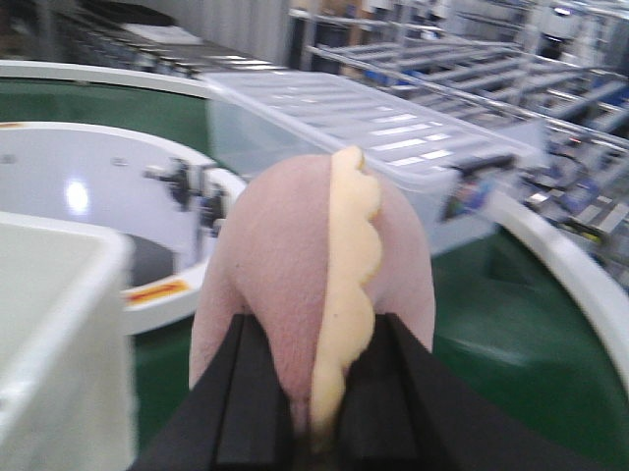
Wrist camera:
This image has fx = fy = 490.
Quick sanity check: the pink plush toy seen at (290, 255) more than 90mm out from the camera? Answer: Yes
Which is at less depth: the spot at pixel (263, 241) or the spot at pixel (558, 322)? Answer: The spot at pixel (263, 241)
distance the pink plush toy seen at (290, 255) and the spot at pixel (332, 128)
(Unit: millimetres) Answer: 763mm
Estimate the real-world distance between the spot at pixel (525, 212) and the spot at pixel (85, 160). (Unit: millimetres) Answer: 891mm
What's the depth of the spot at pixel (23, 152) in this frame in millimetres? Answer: 964mm
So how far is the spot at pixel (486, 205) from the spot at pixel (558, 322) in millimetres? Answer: 229mm
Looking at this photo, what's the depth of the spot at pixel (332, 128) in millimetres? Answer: 850mm
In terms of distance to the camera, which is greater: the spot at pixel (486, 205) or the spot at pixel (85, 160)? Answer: The spot at pixel (85, 160)
